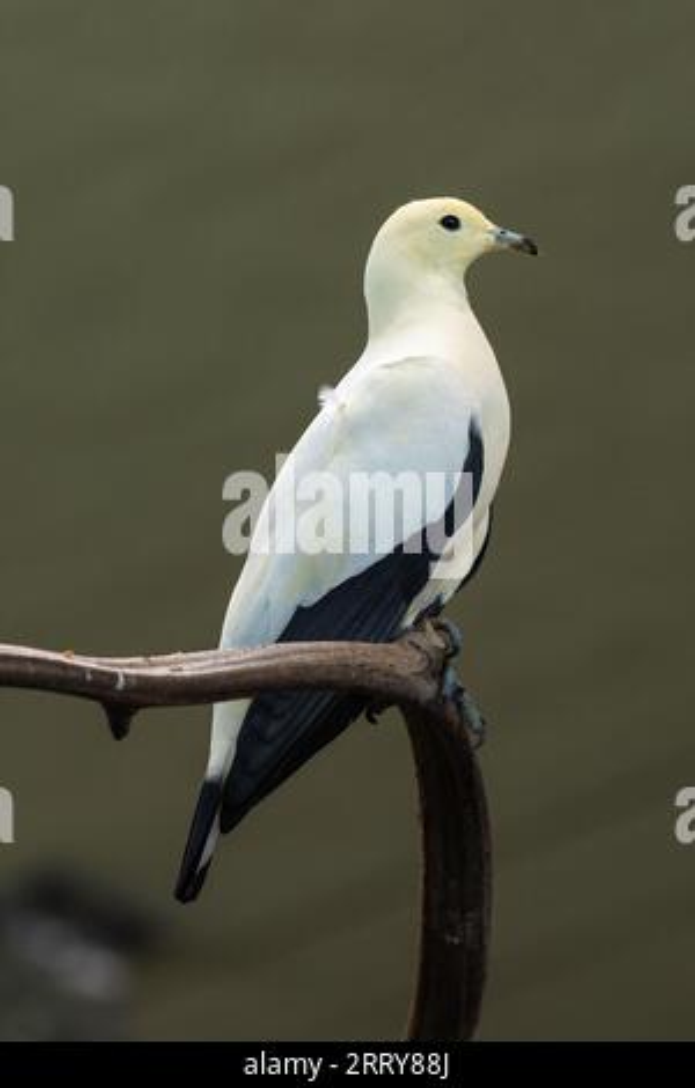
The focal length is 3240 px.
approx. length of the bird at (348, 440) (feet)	1.2
